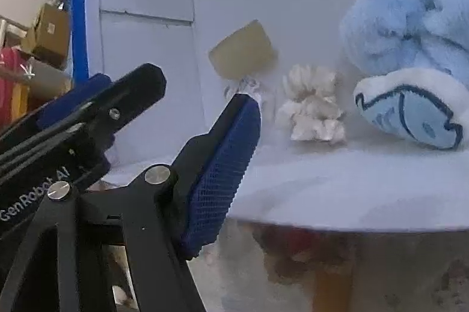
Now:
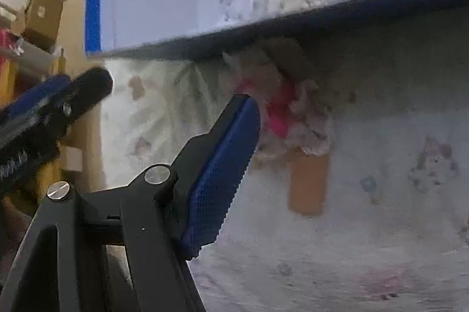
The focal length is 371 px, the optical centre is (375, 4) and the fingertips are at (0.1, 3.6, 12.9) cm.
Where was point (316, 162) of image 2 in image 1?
[340, 279]
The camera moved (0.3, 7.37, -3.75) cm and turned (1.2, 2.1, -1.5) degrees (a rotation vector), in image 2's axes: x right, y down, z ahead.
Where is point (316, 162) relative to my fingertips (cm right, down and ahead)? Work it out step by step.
In image 1: (340, 279)
Lens distortion: too large to triangulate
Depth by eye: about 22.2 cm
Right of the camera: about -3.8 cm
Down from the camera: about 10.2 cm
Offset = (right, down, depth) - fingertips = (-3.8, 10.2, 22.2) - (0.1, 3.6, 12.9) = (-3.9, 6.6, 9.3) cm
Between the fingers? no
